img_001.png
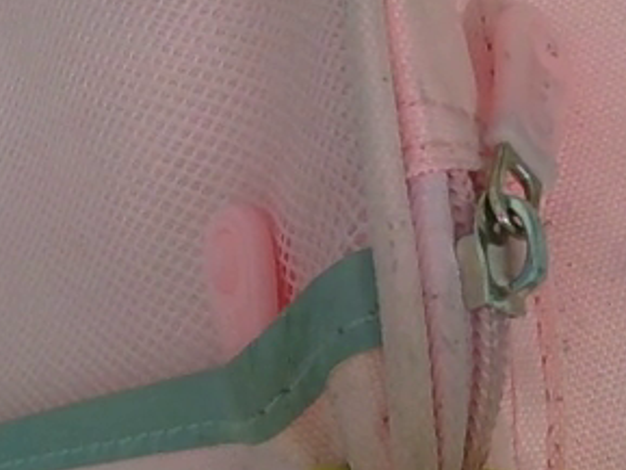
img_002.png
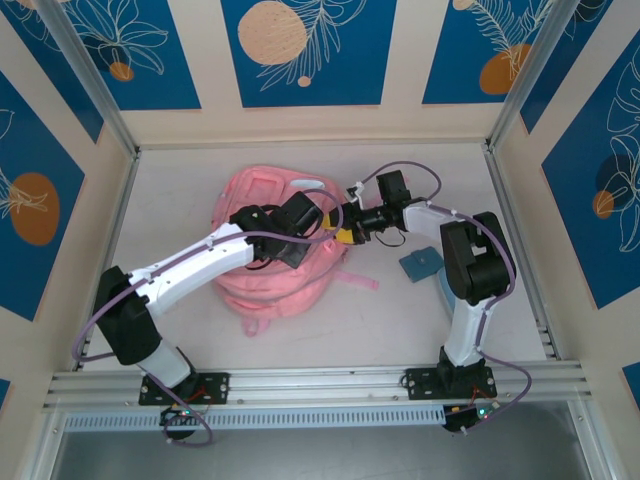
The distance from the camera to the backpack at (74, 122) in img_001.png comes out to 12.8cm.
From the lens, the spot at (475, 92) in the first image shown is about 9.8cm away.
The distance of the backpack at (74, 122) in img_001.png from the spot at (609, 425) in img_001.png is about 8.6cm.
